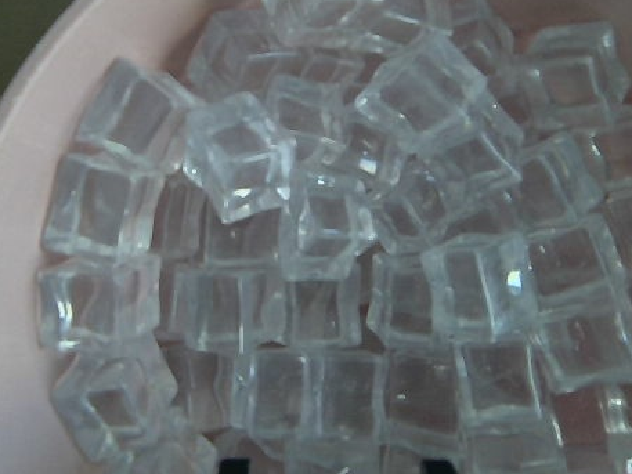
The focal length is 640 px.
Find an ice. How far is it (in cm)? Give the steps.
Location: (241, 154)
Opposite edges: (221, 101), (257, 212)
Span in the image = sqrt((257 - 221)**2 + (212 - 101)**2) = 117 px
Actual span ~ 3.0 cm
Depth = focal length * actual span / span in the image = 640 * 3.0 / 117 = 16.4 cm
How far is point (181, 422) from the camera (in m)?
0.170
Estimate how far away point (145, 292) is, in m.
0.167
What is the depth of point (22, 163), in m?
0.133
